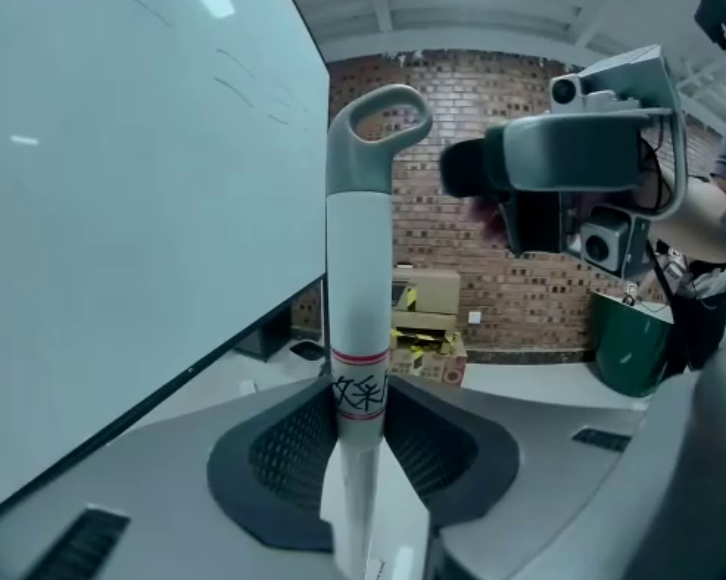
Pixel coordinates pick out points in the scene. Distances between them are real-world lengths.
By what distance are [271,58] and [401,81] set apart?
4.830ft

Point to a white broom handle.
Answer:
(357, 273)

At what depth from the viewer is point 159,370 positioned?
22.8cm

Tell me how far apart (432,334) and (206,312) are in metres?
1.200

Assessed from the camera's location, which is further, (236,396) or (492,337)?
(492,337)

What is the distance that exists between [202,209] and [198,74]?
213 millimetres

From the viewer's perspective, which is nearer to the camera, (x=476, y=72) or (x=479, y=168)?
(x=479, y=168)

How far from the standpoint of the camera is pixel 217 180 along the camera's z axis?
0.291m

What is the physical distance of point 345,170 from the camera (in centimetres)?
6.1

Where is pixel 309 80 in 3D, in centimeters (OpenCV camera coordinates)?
(-17.7, -70.2, 53.7)

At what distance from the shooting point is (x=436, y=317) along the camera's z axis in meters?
1.290

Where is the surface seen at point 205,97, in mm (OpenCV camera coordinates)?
(-241, -284, 213)

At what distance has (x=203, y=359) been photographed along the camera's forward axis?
311 millimetres

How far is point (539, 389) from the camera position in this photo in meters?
1.308

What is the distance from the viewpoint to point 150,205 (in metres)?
0.190

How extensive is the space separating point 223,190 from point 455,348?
1456mm

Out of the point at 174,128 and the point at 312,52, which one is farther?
the point at 312,52

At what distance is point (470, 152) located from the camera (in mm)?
70
